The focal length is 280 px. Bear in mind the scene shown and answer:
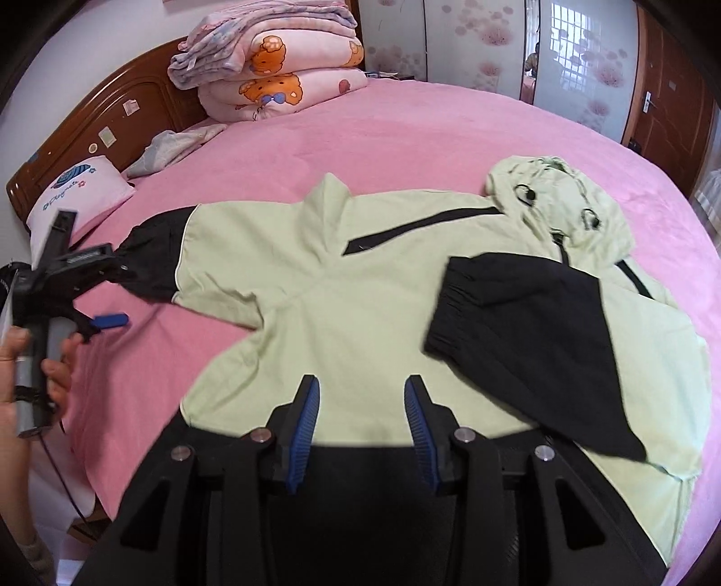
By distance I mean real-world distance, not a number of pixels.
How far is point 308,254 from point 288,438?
0.767 ft

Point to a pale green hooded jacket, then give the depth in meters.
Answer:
(342,293), 0.251 meters

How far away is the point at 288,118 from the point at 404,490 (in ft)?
3.112

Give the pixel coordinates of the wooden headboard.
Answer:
[90, 135]

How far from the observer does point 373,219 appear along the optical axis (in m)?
0.319

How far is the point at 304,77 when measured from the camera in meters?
0.734

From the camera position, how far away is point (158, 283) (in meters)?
0.293

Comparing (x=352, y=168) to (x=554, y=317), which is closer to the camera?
(x=554, y=317)

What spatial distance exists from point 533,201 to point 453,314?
0.752 feet

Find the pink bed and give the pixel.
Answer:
(405, 131)

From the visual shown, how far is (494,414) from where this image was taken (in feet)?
0.584

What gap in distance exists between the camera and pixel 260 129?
0.672 m

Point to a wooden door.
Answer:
[666,90]

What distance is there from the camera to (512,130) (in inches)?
22.52

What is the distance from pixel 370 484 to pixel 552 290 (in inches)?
9.25

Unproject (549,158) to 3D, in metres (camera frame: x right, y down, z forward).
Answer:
(0.369, -0.296, 0.393)

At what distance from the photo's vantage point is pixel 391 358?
8.32 inches

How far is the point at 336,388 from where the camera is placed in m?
0.201

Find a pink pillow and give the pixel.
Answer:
(81, 189)

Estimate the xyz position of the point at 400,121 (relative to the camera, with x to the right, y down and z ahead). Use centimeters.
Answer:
(10.1, -49.6, 60.3)

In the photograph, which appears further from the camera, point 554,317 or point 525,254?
point 525,254

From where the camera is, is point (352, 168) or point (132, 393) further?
point (352, 168)

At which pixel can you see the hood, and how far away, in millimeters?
(559, 198), 302 millimeters
